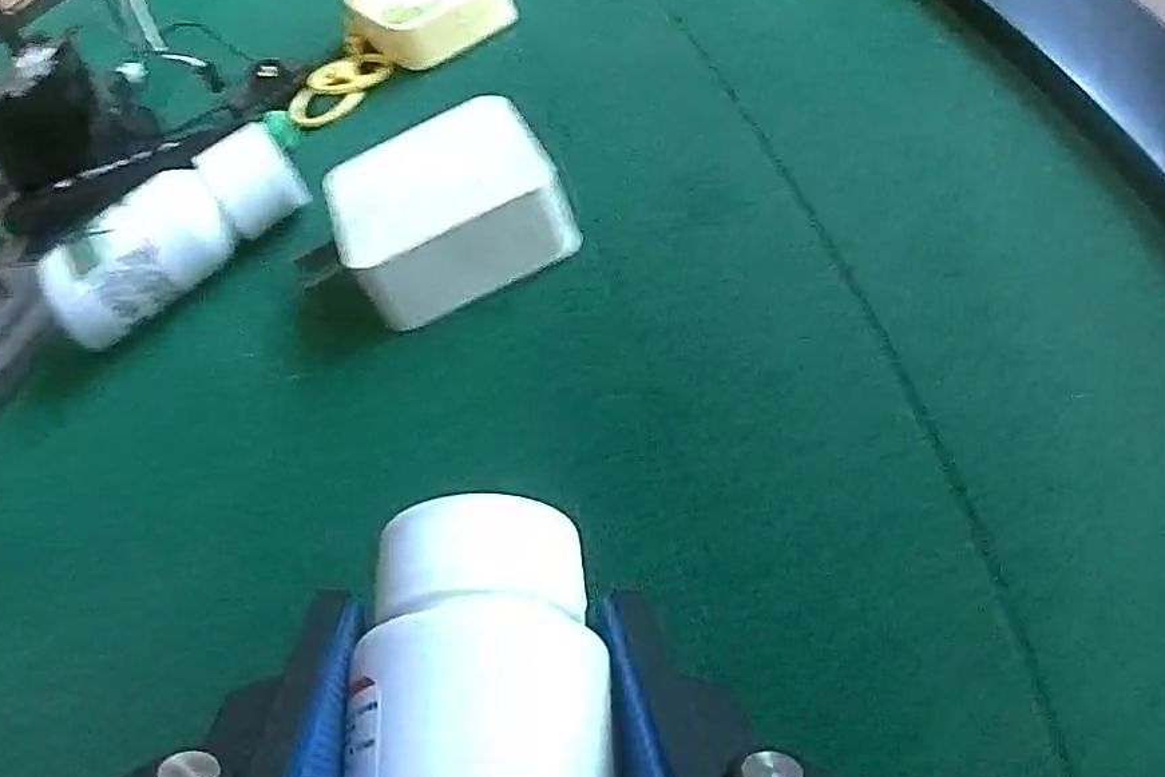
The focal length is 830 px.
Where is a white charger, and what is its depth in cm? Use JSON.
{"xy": [451, 230], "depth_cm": 17.8}
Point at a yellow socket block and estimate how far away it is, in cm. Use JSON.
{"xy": [431, 10], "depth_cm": 25.6}
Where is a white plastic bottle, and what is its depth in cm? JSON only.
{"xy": [484, 738], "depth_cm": 8.9}
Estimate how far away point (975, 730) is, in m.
0.107
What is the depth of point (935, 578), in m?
0.123
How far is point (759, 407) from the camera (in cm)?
15.4
